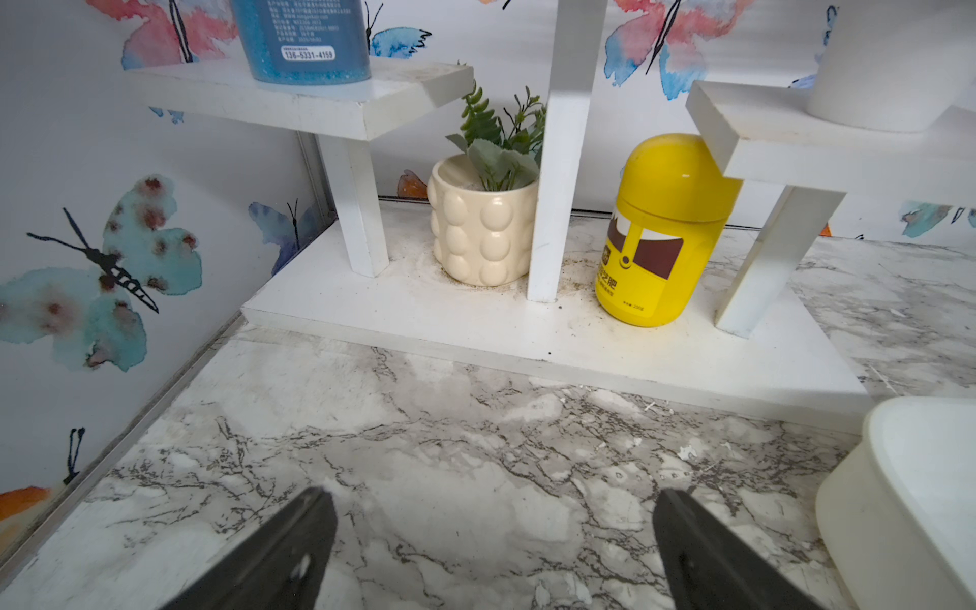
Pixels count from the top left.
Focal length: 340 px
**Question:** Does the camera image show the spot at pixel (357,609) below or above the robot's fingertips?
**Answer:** In the camera image, the spot at pixel (357,609) is below the robot's fingertips.

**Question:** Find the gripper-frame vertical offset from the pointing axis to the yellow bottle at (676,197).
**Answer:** It's 5 cm up.

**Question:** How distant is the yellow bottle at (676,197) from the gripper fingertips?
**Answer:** Something like 19 cm.

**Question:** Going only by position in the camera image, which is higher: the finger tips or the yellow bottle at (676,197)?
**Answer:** In the camera image, the yellow bottle at (676,197) appears higher than the finger tips.

